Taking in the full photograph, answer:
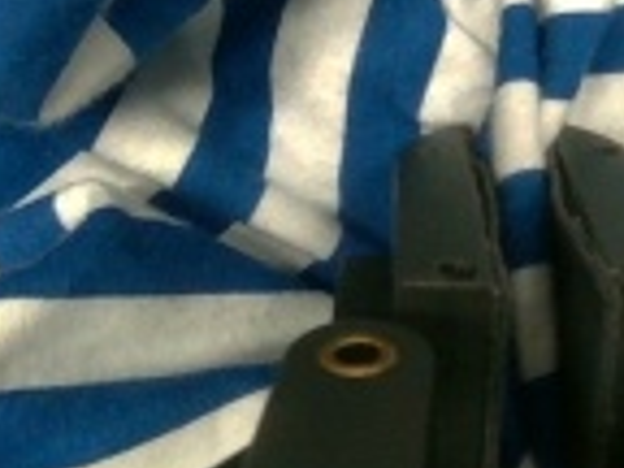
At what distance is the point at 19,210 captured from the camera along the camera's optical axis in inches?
3.83

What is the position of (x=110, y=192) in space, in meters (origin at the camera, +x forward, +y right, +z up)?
(0.097, -0.020, 0.004)

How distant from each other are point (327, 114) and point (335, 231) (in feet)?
0.04

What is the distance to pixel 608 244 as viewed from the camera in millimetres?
79

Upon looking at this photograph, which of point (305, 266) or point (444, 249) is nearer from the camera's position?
point (444, 249)

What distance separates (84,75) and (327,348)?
47 millimetres

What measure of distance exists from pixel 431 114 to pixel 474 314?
1.28 inches

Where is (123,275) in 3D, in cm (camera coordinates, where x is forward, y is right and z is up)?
(9.7, -1.8, -0.4)

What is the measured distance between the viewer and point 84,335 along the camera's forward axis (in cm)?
9.6

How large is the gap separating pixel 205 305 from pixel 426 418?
3.8cm

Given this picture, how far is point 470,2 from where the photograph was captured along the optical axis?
0.10 m

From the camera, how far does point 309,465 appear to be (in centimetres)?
6.2

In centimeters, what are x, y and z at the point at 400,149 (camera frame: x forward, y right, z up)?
(10.2, 1.0, 0.9)

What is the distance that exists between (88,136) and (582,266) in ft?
0.16

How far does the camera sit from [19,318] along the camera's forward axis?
0.310ft

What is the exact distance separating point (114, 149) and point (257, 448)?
4.3 centimetres

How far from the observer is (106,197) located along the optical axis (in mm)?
97

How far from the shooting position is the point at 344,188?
101 millimetres

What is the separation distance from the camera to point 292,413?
6.7cm
